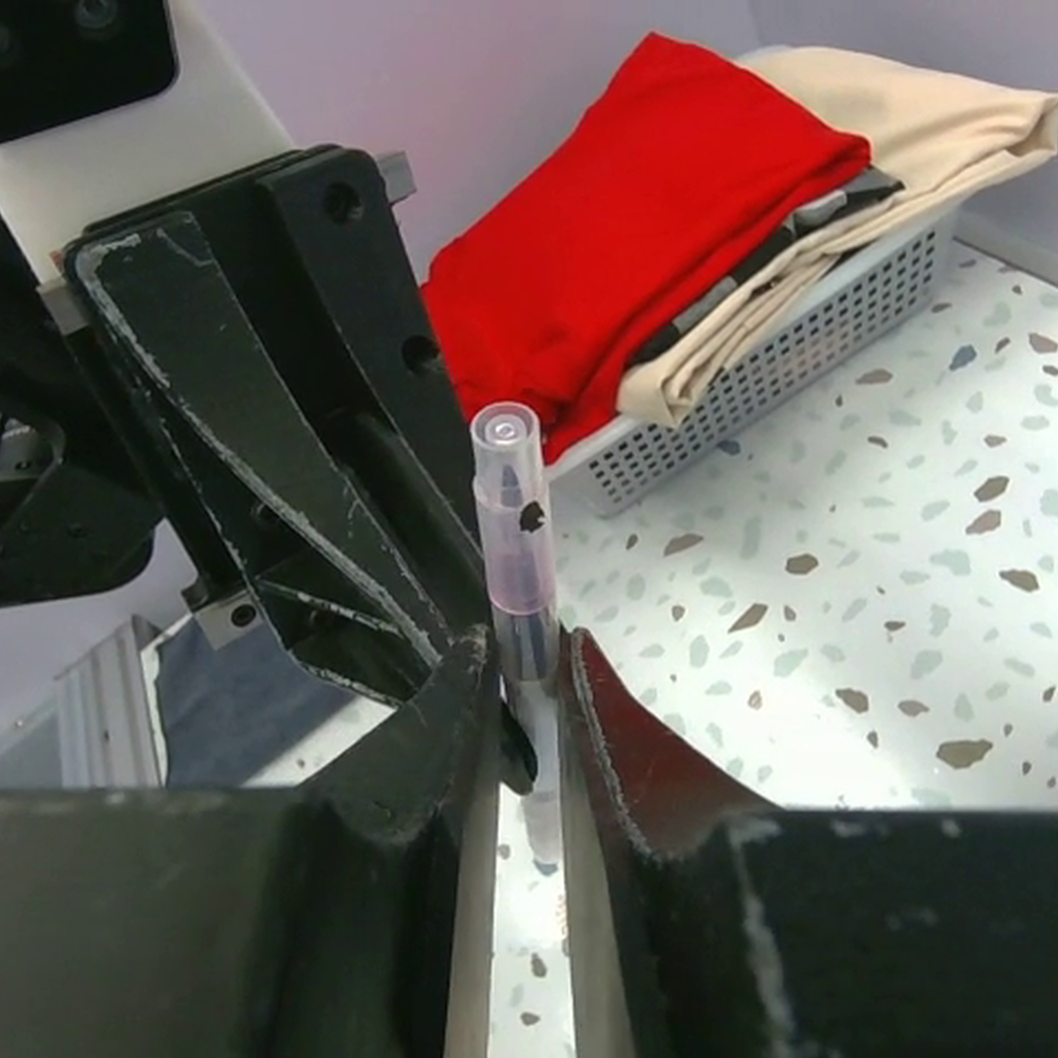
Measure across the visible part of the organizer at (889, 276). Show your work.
True span ≈ 27.8 cm
Opposite edges: (576, 494), (953, 236)
Span in pixels = √((953 - 576)² + (494 - 236)²) = 457 px
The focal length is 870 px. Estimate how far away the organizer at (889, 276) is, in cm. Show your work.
Depth = focal length · true span / span in pixels = 870 · 27.8 / 457 = 52.9 cm
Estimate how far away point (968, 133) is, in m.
0.483
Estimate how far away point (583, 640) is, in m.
0.136
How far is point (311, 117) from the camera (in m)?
0.588
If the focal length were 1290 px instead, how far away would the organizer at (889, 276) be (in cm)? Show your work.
Depth = focal length · true span / span in pixels = 1290 · 27.8 / 457 = 78.5 cm
